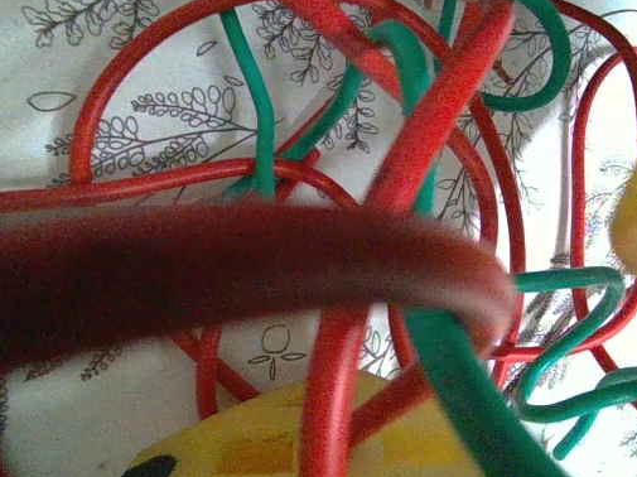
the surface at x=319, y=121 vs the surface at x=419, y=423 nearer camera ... The surface at x=419, y=423
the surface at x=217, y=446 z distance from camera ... 6.9 cm
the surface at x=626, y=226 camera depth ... 8.6 cm
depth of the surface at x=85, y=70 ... 8.4 cm
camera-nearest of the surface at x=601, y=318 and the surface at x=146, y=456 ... The surface at x=146, y=456
